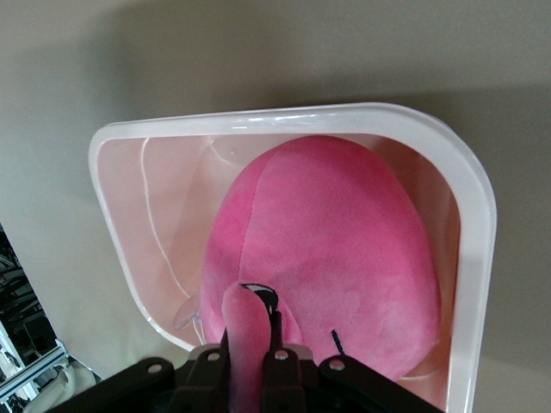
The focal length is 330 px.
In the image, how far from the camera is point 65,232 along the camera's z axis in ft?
2.537

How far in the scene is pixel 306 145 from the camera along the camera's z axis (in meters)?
0.201

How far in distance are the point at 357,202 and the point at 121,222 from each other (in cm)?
25.4

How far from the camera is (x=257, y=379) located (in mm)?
109

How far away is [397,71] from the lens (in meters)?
0.268

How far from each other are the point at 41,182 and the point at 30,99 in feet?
0.656

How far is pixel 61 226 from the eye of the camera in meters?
0.772

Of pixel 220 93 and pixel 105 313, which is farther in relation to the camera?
pixel 105 313

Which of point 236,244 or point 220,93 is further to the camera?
point 220,93

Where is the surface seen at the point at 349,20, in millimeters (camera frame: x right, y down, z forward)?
(59, -154, 271)

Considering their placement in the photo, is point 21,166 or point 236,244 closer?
point 236,244

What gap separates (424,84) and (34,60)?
0.627 m

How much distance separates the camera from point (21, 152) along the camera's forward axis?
73.3 centimetres

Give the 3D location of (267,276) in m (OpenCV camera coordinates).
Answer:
(-0.005, 0.033, 0.161)

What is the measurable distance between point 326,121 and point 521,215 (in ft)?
0.652

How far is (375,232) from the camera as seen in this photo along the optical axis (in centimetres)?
17.5

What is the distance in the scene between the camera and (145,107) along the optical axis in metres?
0.450

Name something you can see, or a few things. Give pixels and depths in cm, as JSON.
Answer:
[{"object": "toy", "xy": [244, 323], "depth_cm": 12.5}]
